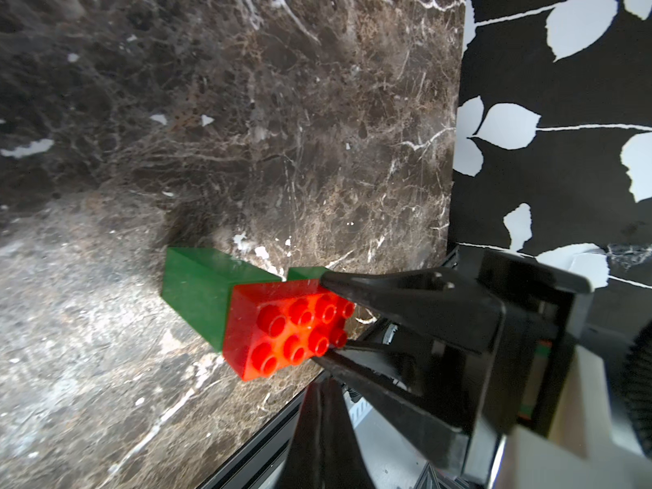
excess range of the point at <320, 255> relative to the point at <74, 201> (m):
0.15
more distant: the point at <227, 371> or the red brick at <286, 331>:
point at <227, 371>
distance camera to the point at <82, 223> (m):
0.14
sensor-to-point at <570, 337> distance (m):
0.10
